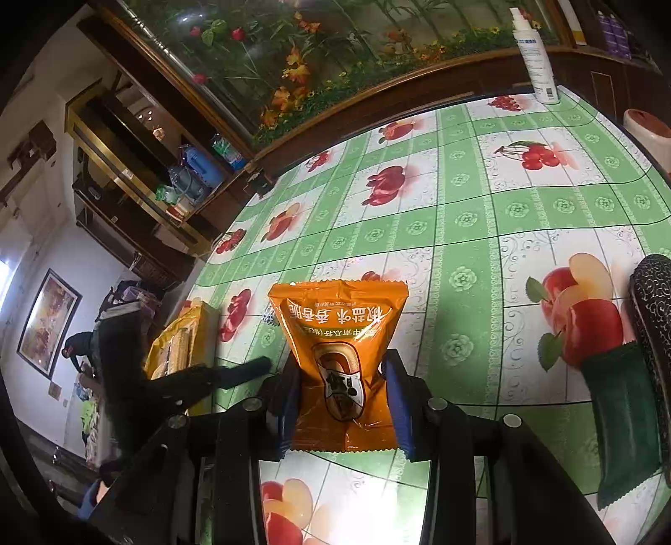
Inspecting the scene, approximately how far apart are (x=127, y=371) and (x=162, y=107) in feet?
5.902

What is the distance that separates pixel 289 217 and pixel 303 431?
387 millimetres

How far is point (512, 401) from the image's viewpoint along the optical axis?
0.119 meters

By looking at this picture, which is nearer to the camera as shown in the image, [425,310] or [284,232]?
[425,310]

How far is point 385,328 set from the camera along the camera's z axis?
0.102 metres

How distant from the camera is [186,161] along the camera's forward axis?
1.390m

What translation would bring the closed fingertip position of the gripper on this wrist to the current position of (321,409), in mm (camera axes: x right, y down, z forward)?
(-10, 17, -25)

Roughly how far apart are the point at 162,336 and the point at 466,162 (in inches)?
21.97

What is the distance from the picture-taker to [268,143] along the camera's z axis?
4.139 feet

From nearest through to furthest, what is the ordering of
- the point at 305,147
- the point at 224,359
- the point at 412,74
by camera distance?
the point at 224,359, the point at 412,74, the point at 305,147

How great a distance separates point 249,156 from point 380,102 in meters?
0.834

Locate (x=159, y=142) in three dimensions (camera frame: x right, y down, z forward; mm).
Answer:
(-1623, -1302, 1588)

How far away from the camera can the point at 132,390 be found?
0.311 ft

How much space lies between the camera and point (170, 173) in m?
1.394

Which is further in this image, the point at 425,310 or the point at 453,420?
the point at 425,310

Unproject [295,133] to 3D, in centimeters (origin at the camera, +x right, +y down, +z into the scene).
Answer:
(-24.0, -78.6, 112.4)

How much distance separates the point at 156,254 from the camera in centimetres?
312.0

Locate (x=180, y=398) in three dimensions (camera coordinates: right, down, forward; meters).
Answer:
(-0.130, 0.088, 0.164)

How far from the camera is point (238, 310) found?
354mm

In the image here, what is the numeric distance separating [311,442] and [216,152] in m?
1.741

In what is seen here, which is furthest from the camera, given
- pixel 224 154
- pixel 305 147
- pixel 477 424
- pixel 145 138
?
pixel 145 138

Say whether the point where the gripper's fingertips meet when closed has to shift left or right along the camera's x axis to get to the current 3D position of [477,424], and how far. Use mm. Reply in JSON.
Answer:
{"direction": "right", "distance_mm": 45}

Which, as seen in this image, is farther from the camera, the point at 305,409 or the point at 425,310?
the point at 425,310

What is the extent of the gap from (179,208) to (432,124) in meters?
2.027

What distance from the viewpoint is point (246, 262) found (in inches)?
16.96

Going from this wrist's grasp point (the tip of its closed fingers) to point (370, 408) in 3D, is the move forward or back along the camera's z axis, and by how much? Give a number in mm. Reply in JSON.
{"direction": "back", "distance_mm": 24}

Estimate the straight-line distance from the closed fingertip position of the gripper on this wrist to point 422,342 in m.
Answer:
0.076
